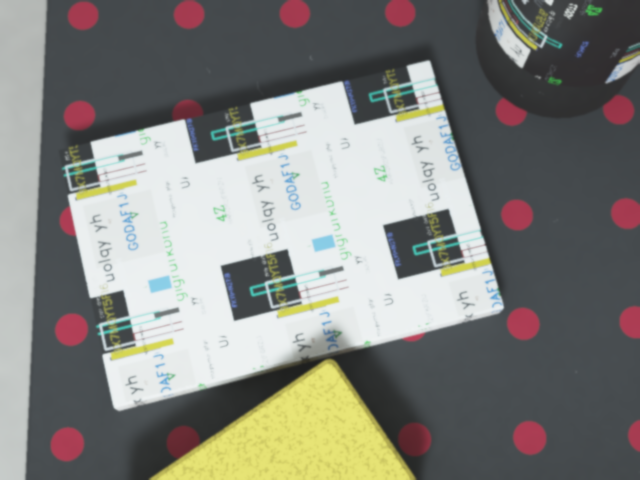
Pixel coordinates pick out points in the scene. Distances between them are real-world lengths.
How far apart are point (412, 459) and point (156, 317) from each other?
4.99 inches

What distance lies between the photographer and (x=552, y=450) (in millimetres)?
504

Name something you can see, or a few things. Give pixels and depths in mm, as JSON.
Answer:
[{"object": "book", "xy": [276, 234], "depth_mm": 513}]

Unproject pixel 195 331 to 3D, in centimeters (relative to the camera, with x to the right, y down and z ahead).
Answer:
(-5.4, 4.0, 50.2)

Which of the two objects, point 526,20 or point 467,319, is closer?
point 526,20

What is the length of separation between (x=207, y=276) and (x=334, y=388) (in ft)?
0.26

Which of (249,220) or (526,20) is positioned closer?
(526,20)

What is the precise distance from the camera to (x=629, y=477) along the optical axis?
50.1cm

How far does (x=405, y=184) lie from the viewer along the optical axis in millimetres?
518

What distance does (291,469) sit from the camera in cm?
46.8

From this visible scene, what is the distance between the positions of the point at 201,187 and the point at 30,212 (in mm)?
857

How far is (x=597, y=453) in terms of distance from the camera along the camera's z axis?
504 mm

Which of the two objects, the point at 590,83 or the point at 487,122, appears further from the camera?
the point at 487,122

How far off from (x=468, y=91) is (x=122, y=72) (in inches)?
6.39

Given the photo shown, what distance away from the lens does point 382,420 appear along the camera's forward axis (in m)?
0.51

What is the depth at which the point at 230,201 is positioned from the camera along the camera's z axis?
1.693 feet

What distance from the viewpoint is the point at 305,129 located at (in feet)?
1.72

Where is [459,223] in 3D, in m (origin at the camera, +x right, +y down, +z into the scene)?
(0.062, -0.007, 0.514)
